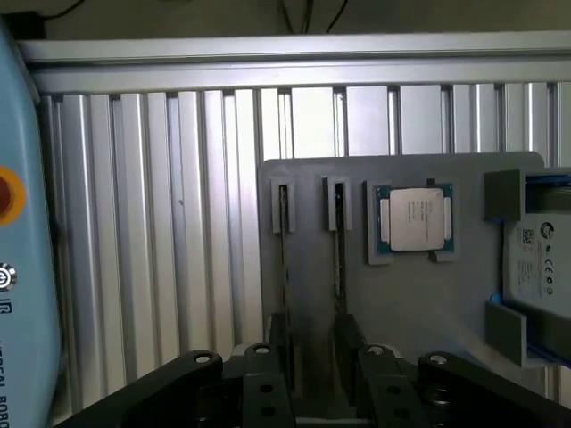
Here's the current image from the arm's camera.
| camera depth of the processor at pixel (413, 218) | 24 centimeters |
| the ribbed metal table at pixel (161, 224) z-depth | 25 centimeters |
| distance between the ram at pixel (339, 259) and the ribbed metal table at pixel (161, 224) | 13 centimeters |
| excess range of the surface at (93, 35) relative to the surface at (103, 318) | 82 centimeters |
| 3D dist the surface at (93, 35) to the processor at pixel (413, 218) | 122 centimeters |
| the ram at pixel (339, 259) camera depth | 24 centimeters |
